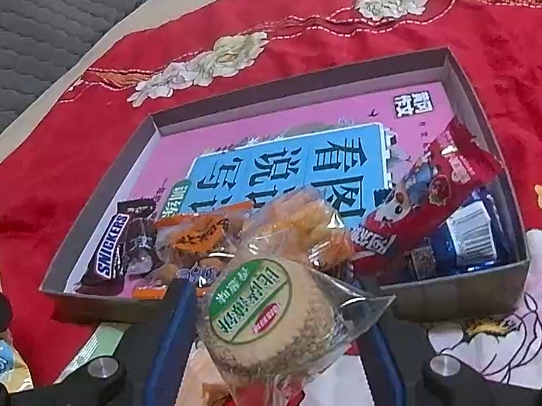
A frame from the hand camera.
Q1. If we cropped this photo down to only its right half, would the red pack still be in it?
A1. Yes.

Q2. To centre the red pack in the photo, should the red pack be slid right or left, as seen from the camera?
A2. Left.

